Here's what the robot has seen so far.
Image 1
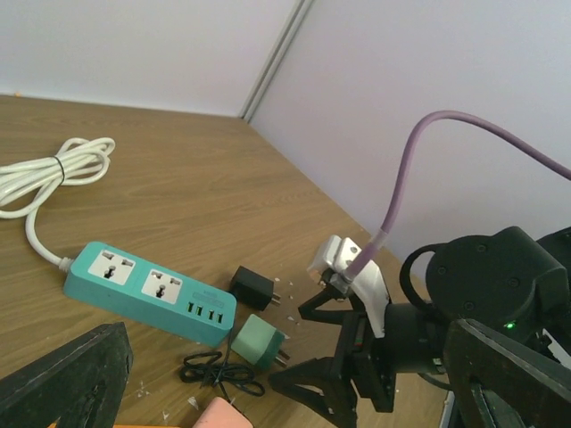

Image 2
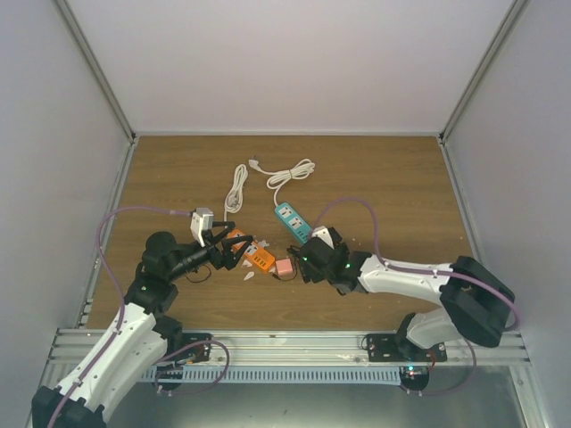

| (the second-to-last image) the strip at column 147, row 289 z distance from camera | 33.0 centimeters. |
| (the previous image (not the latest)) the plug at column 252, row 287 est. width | 4.0 centimeters. |
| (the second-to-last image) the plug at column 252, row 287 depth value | 41.3 centimeters. |
